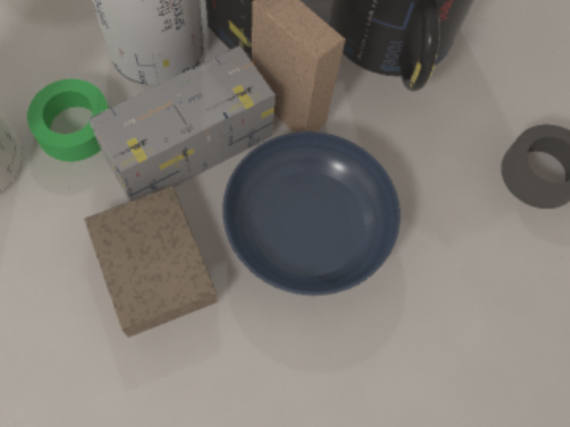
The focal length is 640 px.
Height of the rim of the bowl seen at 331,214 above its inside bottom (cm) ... 2.1
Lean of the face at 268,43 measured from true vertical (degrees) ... 0
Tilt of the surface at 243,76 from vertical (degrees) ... 90
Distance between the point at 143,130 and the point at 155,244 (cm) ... 6.6
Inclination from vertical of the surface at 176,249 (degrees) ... 90
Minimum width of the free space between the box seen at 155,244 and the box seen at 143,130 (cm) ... 0.5
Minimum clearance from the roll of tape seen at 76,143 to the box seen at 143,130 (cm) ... 0.7
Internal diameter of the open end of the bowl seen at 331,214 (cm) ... 10.0
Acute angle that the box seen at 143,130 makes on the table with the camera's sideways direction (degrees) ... 32
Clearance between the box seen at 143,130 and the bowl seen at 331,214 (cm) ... 1.3
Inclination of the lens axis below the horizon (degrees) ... 67
